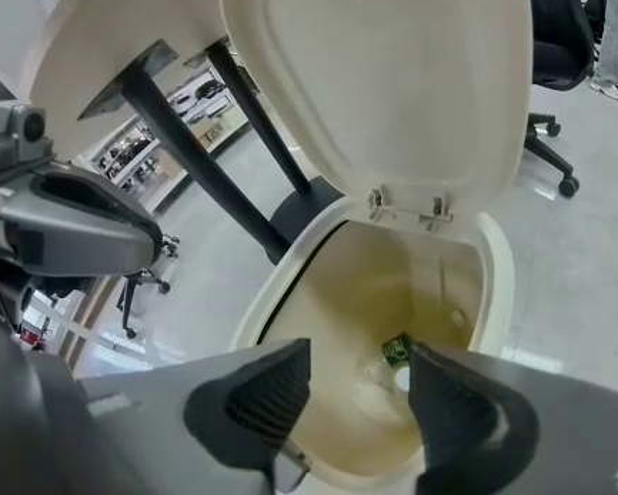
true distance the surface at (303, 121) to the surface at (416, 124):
0.10 m
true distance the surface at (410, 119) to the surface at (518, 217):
0.61 m
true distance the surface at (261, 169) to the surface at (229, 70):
1.00 m
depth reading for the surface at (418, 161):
0.15 m
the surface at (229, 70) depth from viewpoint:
0.61 m
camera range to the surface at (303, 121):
0.18 m
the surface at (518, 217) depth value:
0.44 m
